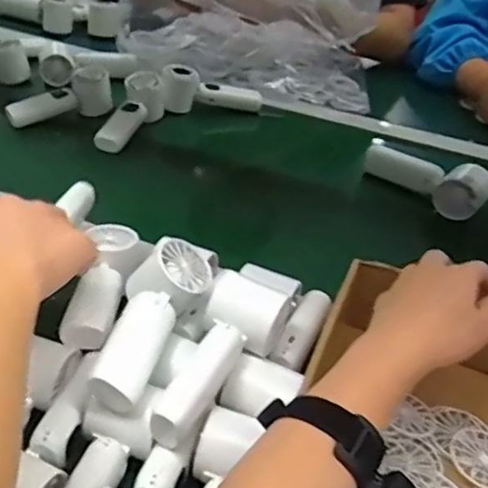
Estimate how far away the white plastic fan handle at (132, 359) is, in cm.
46.5
